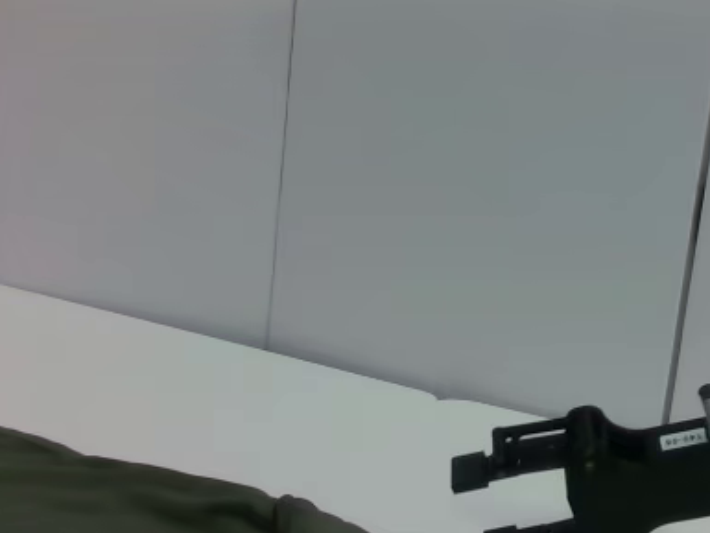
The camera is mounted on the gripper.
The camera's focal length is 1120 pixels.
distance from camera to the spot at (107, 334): 1.04 metres
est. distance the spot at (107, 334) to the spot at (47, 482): 0.40 metres
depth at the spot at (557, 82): 0.88 metres
